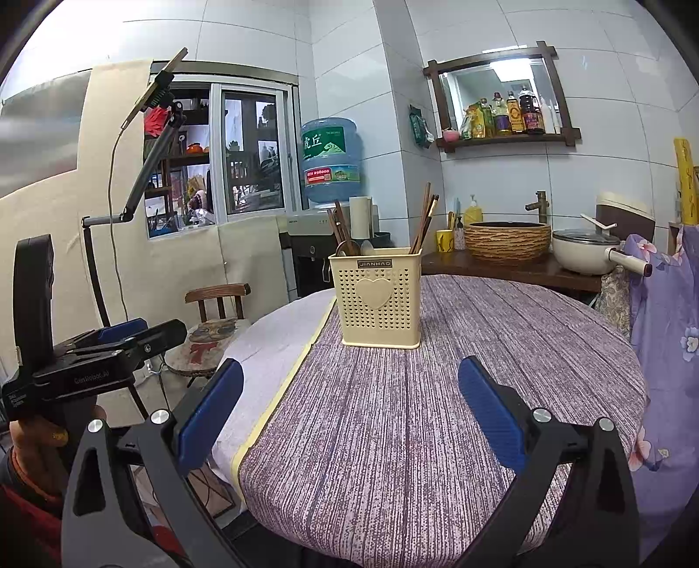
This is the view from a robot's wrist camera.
### Tell me how far into the scene the point at (449, 438) sits, measured from the camera.
0.23 m from the camera.

### Depth estimate for the point at (379, 166), please.
About 1.13 m from the camera.

### Determine whether the point at (435, 297) is located at a distance greater than 2 m from the camera.
no

